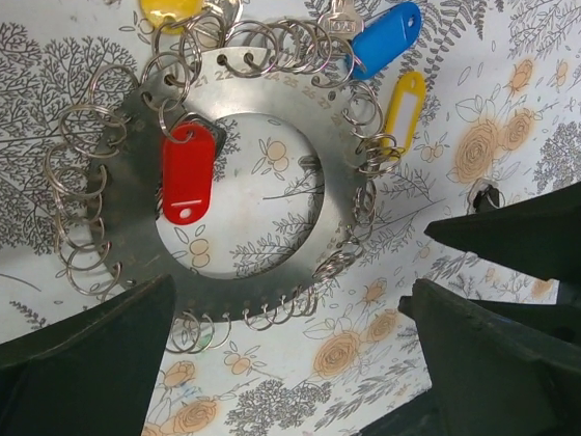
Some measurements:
After turning this image 90 degrees to the right, is the yellow-tagged key at column 409, row 93 in the bottom or top half? Answer in JSON.
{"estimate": "bottom"}
Someone facing the camera is told to glance toward the red key at column 187, row 163. With 12 o'clock straight ahead, should they glance nearer 9 o'clock or 3 o'clock? Answer in JSON.
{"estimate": "3 o'clock"}
If you read the image row by row starting at the bottom edge, which of the red key at column 187, row 163 or the yellow-tagged key at column 409, row 93 comes up first? Answer in JSON.
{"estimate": "the red key"}
Sweeping upward from the bottom border of the picture, would the red key at column 187, row 163 be reached before the yellow-tagged key at column 409, row 93? Answer in JSON.
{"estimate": "yes"}
Coming at the red key at column 187, row 163 from the same side as the yellow-tagged key at column 409, row 93: is that the right or left in the camera image? Answer in JSON.
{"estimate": "right"}
